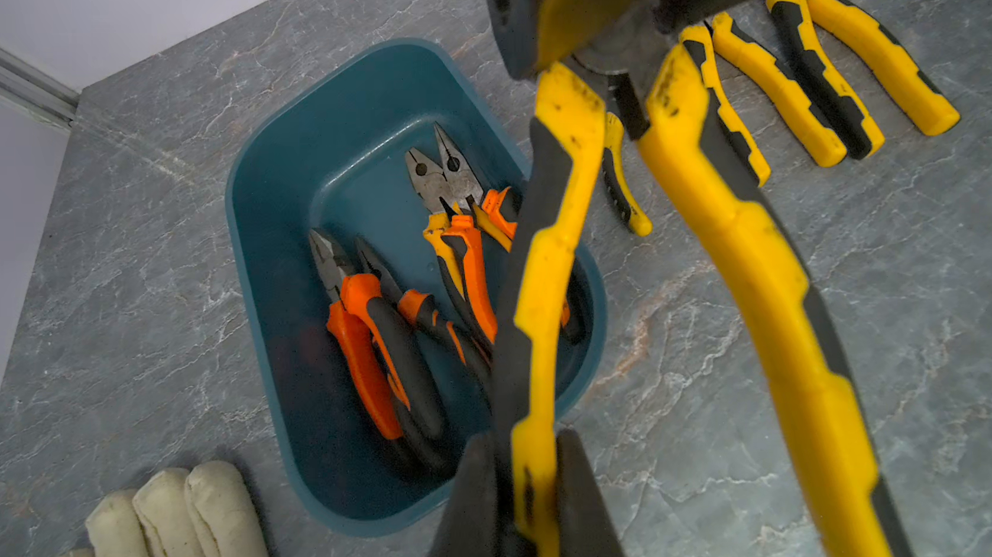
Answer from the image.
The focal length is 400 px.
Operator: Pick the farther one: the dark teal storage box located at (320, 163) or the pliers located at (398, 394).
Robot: the dark teal storage box
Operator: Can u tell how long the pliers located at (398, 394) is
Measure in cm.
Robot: around 15.8 cm
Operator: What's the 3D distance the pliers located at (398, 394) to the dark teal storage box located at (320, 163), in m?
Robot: around 0.174 m
